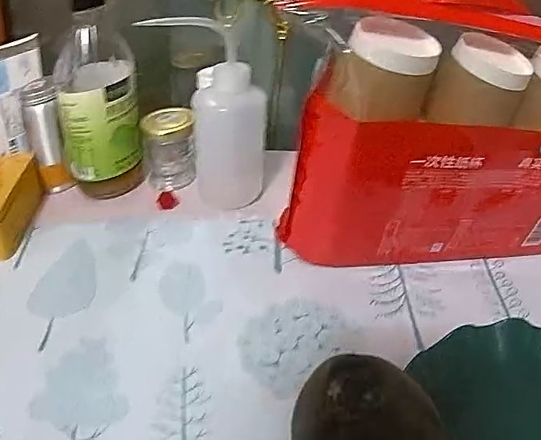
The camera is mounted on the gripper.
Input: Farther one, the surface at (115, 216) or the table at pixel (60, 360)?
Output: The surface at (115, 216)
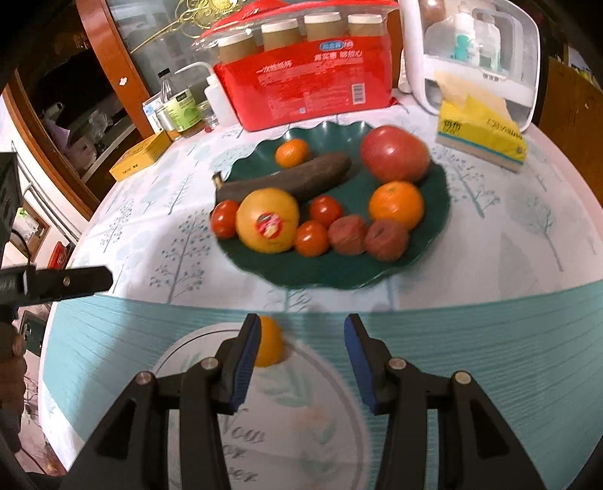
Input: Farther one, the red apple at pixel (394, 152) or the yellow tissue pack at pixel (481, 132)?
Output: The yellow tissue pack
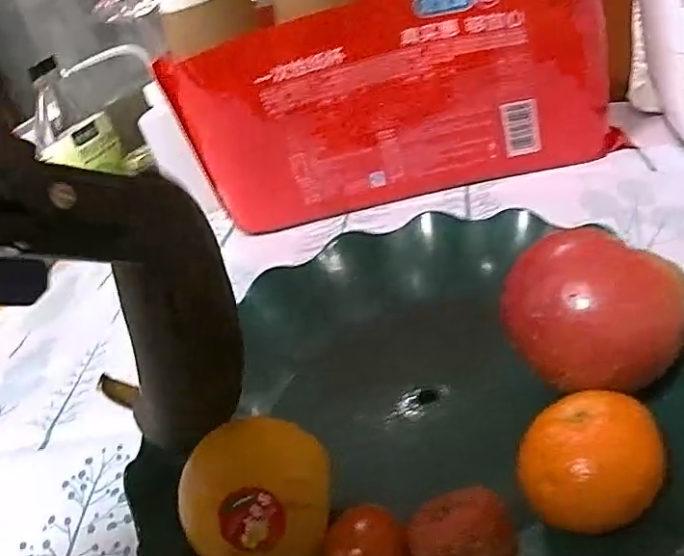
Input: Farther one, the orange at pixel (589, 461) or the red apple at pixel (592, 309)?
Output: The red apple
